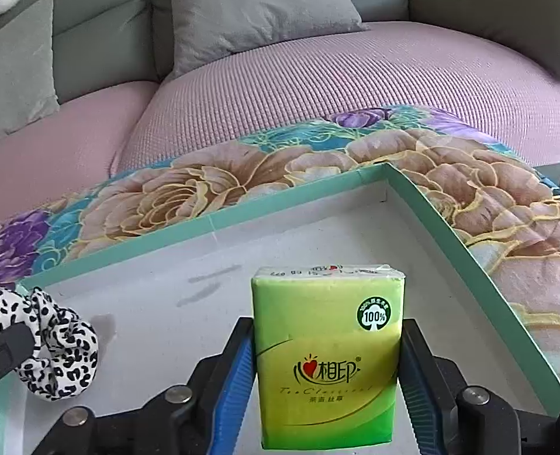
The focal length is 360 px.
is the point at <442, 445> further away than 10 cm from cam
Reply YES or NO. NO.
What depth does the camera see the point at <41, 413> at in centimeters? ~17 cm.
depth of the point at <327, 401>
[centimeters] ~11 cm.
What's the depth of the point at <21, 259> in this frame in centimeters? ~30 cm.
